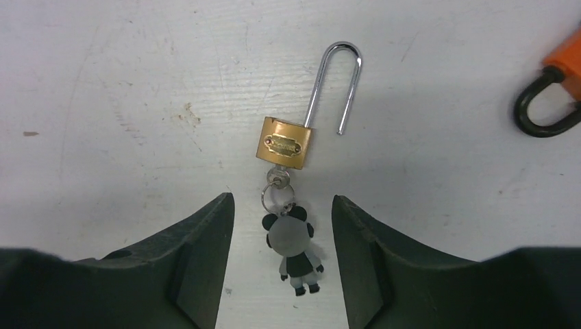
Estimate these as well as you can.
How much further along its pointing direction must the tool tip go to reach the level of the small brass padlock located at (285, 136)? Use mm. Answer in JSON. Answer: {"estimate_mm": 46}
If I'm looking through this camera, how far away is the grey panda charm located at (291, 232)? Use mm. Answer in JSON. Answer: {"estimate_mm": 186}
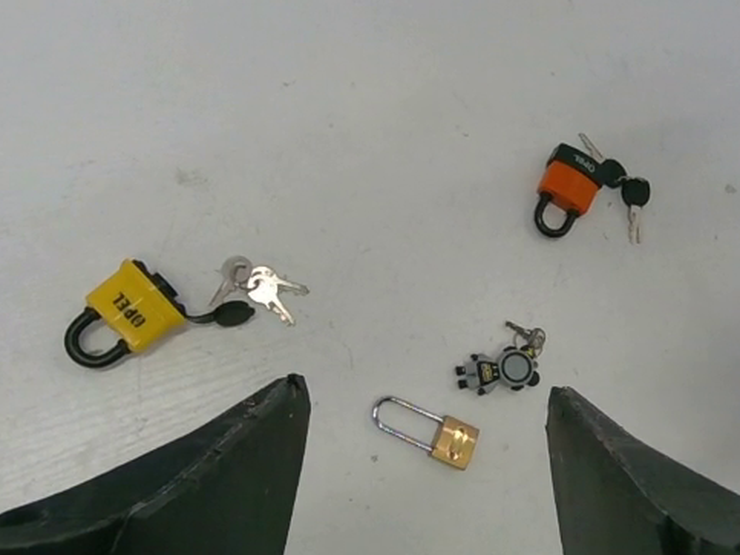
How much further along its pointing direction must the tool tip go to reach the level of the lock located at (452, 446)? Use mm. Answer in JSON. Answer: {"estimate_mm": 135}
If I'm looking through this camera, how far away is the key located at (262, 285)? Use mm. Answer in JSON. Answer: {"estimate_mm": 437}
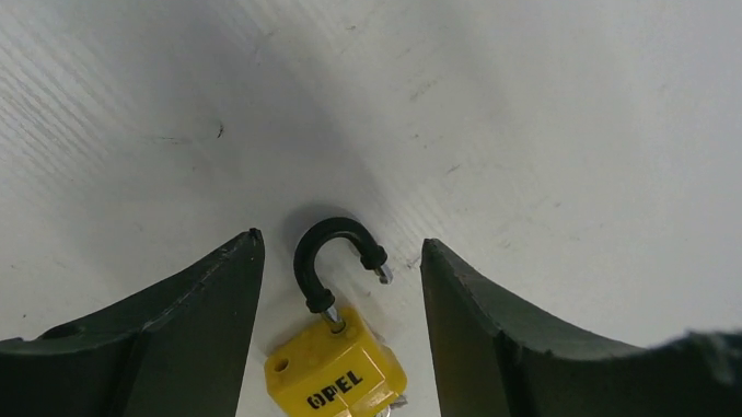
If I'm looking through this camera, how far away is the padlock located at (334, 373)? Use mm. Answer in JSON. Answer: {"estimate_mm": 178}
